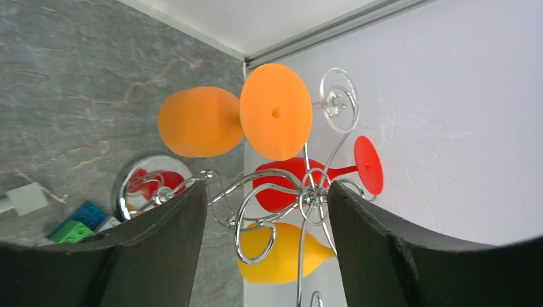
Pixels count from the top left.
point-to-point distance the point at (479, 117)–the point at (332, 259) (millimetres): 345
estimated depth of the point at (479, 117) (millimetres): 412
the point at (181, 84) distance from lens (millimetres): 538
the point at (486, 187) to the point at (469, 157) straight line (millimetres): 49
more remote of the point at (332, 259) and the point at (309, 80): point at (309, 80)
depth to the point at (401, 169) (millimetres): 473
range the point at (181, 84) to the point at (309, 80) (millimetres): 273
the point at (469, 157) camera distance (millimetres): 414
